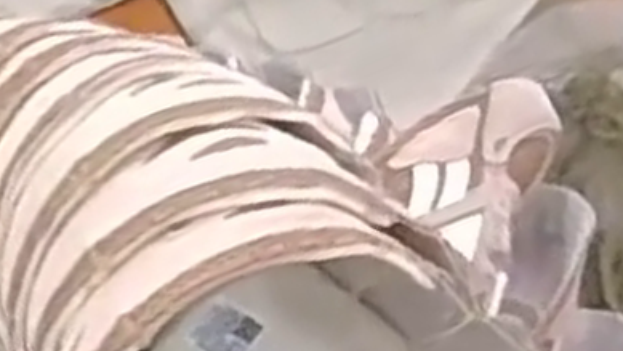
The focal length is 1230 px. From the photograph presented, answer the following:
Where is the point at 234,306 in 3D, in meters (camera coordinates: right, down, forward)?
(-0.031, 0.053, 0.494)

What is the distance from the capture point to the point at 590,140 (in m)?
0.91

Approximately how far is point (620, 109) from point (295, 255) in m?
0.54

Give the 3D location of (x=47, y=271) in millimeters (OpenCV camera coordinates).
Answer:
(-99, 36, 454)

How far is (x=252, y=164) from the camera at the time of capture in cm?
45.1

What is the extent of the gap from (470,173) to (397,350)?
18.7cm

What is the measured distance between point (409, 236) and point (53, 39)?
7.09 inches

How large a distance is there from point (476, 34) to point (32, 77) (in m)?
0.55

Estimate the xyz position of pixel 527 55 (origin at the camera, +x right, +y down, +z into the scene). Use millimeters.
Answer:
(163, -90, 964)

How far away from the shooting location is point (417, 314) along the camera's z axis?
499 millimetres

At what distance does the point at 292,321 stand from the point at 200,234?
86 millimetres

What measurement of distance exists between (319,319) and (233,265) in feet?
0.32

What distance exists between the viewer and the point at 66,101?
48.7cm

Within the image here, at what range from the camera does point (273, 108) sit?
481 millimetres

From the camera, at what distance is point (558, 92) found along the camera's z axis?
3.040 feet

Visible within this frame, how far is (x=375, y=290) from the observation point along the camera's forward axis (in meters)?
0.50

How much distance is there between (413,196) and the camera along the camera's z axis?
2.098 ft

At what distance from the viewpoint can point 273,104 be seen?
48.1 cm
